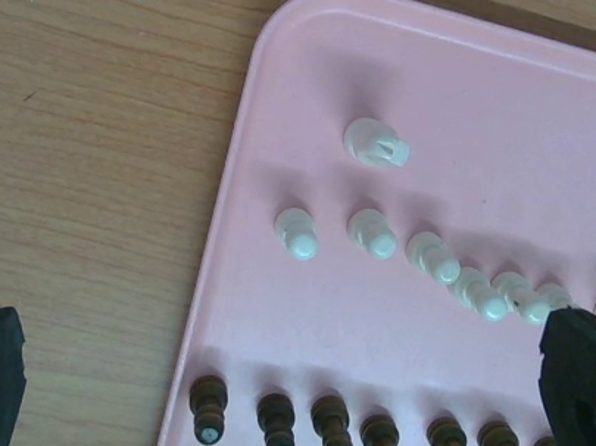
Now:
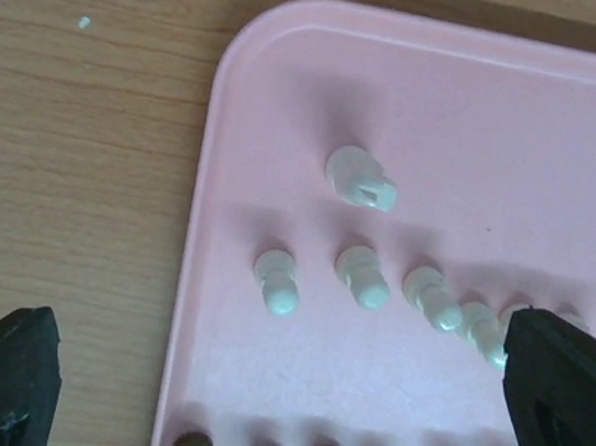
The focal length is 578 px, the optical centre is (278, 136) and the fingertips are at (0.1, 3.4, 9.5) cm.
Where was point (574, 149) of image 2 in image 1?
[563, 134]
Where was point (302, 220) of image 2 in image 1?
[321, 181]
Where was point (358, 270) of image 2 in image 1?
[369, 227]
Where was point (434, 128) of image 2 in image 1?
[441, 107]
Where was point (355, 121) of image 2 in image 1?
[372, 96]
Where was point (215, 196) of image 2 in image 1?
[246, 156]
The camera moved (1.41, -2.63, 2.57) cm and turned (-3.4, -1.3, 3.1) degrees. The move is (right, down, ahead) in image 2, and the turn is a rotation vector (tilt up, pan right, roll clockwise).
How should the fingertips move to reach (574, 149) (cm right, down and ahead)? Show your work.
Same point in image 1: (563, 134)
Lens distortion: small
Without the rotation = (563, 134) rotated by (3.4, 1.3, -3.1) degrees = (579, 83)
Parallax in y = 83 - 149 = -66 px
Pixels from centre = 83 - 136 = -53 px
Depth = (focal length * move down - pixels from centre * move ahead) / parallax = (578 * (-2.63) - (-53) * 2.57) / (-66) = (-1520.14 - (-136.21)) / (-66) = -1383.93 / (-66) = 21.0 cm
Right of the camera = (x - centre x) * depth / focal length = (574 - 278) * 21.0 / 578 = 10.8 cm
Down from the camera = (y - centre y) * depth / focal length = (149 - 136) * 21.0 / 578 = 0.5 cm
From the fingertips = (right, down, depth) - fingertips = (10.8, 0.5, 21.0) - (0.1, 3.4, 9.5) = (10.7, -2.9, 11.5) cm
Would closing now pinch that exact spot? no
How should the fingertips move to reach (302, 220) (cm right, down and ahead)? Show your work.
Same point in image 1: (321, 181)
Lens distortion: small
Without the rotation = (321, 181) rotated by (3.4, 1.3, -3.1) degrees = (336, 144)
Parallax in y = 144 - 220 = -76 px
Pixels from centre = 144 - 136 = 8 px
Depth = (focal length * move down - pixels from centre * move ahead) / parallax = (578 * (-2.63) - 8 * 2.57) / (-76) = (-1520.14 - 20.56) / (-76) = -1540.7 / (-76) = 20.3 cm
Right of the camera = (x - centre x) * depth / focal length = (302 - 278) * 20.3 / 578 = 0.8 cm
Down from the camera = (y - centre y) * depth / focal length = (220 - 136) * 20.3 / 578 = 3.0 cm
From the fingertips = (right, down, depth) - fingertips = (0.8, 3.0, 20.3) - (0.1, 3.4, 9.5) = (0.7, -0.4, 10.8) cm
Would closing now pinch that exact spot? no
